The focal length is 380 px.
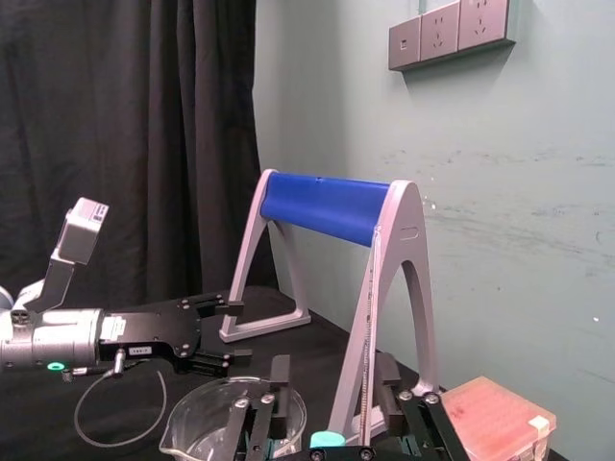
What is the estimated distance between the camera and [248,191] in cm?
111.1

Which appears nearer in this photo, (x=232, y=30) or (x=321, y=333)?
(x=321, y=333)

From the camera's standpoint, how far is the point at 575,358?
59.9 centimetres

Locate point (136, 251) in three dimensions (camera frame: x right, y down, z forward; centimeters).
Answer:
(-52.3, 4.3, 113.1)

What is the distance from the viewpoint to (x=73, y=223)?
0.958 ft

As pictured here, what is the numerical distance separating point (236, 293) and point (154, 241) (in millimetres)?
568

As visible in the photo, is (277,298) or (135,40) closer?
(277,298)

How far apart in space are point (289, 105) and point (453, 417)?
3.484 ft

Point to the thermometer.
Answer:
(374, 318)

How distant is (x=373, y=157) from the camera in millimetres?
929

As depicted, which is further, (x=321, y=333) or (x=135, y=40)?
(x=135, y=40)

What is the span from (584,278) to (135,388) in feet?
2.179

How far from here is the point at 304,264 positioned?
126.6 centimetres

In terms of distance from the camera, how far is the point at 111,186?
3.668ft

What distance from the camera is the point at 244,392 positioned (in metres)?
0.304

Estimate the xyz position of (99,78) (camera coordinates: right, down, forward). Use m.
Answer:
(-0.612, -0.458, 1.082)

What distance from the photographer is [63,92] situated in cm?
106.6

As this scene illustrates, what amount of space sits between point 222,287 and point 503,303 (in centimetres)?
67.1
